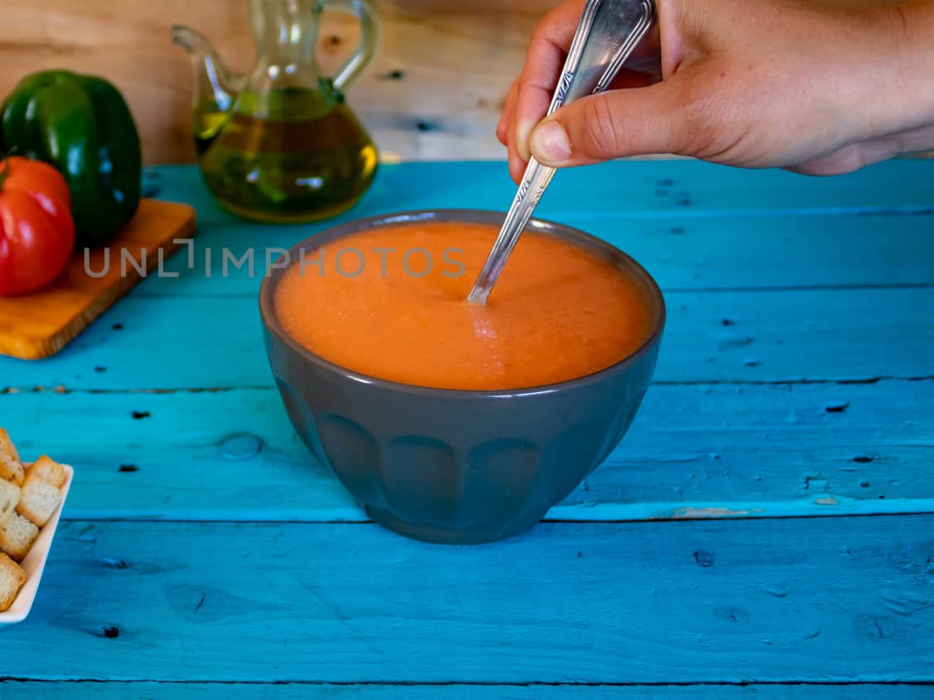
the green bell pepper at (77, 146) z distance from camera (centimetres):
83.4
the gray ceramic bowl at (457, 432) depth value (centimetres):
57.9
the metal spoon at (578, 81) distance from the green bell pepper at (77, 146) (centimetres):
27.7
